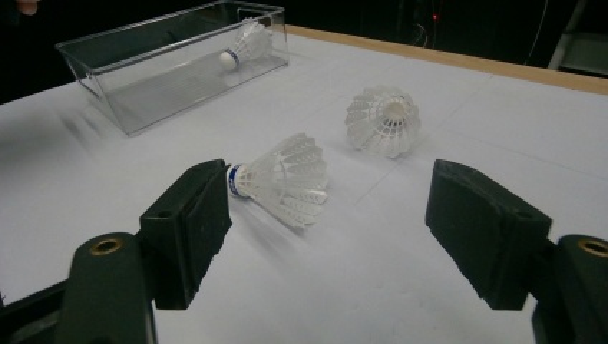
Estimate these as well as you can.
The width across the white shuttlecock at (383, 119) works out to 6.1 centimetres.
